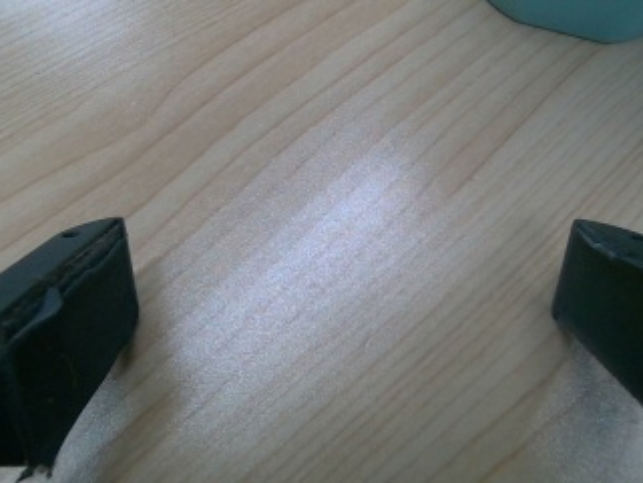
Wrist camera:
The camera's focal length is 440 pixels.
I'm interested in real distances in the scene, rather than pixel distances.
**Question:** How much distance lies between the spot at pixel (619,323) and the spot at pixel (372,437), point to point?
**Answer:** Roughly 5.0 centimetres

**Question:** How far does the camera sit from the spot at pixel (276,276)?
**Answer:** Roughly 10.0 centimetres

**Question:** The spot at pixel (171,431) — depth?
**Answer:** Roughly 8.7 centimetres

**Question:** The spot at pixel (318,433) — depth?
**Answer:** Roughly 8.8 centimetres

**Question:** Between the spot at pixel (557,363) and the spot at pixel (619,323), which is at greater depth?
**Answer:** The spot at pixel (557,363)

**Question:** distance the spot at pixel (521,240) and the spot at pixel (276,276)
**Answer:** Roughly 5.9 centimetres

